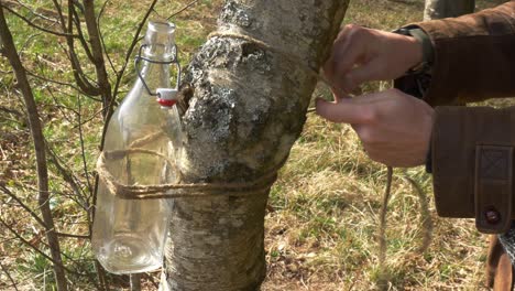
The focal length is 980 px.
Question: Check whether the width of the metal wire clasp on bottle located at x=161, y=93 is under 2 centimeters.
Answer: No

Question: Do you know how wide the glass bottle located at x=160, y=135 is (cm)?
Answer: 8.3 centimeters

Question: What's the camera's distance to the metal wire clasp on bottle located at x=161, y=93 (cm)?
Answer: 105.0 centimeters

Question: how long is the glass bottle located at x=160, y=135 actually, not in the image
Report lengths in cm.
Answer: 29.8 centimeters

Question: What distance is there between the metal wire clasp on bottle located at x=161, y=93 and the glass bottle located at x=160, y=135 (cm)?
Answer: 8.7 centimeters

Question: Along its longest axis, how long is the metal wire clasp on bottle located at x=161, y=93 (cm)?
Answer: 7.2 centimeters

